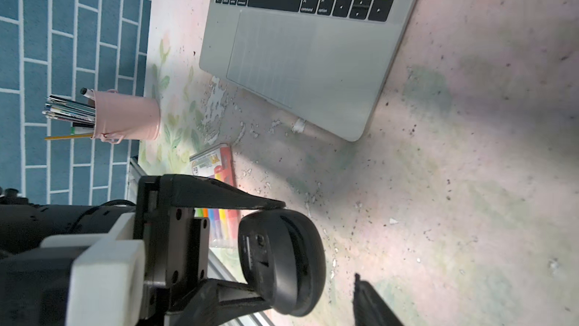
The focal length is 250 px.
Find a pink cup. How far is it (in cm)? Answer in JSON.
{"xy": [127, 114], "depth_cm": 50.9}
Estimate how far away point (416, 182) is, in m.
0.195
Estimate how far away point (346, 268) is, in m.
0.238
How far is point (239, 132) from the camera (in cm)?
35.2
